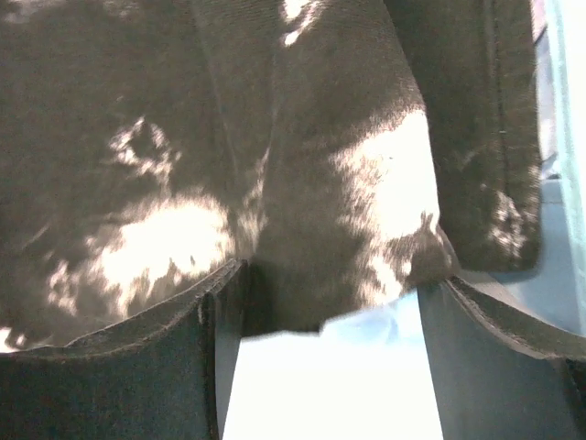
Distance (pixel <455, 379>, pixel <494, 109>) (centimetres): 11.5
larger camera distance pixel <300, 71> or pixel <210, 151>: pixel <210, 151>
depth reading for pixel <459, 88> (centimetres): 16.7
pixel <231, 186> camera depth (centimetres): 17.7
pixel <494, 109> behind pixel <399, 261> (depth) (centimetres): 4.1
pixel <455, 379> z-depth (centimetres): 10.0
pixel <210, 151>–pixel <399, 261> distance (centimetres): 10.5
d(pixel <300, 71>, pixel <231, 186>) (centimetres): 5.9
